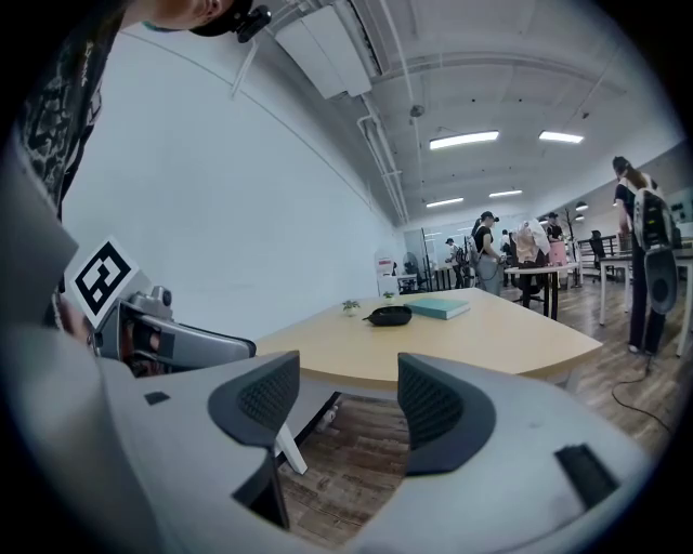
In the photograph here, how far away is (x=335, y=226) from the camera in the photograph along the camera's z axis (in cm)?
154.3

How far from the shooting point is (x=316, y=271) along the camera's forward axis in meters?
1.17

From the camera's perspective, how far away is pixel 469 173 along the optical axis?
3.81 metres

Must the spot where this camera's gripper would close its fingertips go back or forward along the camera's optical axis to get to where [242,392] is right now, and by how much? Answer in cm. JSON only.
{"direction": "back", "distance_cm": 6.1}

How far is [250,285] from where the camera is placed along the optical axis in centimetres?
67.4

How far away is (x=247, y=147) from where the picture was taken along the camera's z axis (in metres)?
0.69

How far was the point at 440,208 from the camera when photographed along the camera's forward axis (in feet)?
16.04

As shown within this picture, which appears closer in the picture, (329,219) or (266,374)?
(266,374)

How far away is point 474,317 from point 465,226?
5.50 metres

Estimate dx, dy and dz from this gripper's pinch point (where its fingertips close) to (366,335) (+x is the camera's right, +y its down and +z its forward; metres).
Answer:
(0.077, 0.162, 0.429)

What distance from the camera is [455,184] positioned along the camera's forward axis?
455.1 centimetres

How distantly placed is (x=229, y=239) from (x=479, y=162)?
5.76m

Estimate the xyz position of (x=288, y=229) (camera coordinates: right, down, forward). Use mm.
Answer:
(-354, -267, 958)

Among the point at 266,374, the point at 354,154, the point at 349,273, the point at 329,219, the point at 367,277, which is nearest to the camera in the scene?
the point at 266,374

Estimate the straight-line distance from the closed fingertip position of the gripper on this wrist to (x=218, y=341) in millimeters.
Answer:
97

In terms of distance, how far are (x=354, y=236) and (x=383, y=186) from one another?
2.97 meters

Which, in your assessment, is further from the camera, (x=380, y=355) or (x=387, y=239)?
(x=387, y=239)

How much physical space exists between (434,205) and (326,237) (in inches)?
203.65

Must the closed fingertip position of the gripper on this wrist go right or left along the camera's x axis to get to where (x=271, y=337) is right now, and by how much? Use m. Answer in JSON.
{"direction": "left", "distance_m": 0.304}

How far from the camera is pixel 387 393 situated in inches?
11.39

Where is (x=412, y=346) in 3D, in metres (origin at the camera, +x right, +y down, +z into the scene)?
(0.178, 0.199, 0.402)

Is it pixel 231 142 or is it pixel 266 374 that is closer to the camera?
pixel 266 374

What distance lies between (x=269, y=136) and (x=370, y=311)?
130.1 centimetres

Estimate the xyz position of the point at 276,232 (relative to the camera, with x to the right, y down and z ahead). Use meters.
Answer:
(-0.390, -0.232, 0.863)

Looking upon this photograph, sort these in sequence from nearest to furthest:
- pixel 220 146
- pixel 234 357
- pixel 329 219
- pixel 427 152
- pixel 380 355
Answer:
pixel 234 357 → pixel 380 355 → pixel 220 146 → pixel 329 219 → pixel 427 152

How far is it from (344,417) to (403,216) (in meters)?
5.48

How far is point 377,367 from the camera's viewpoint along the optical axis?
33.5cm
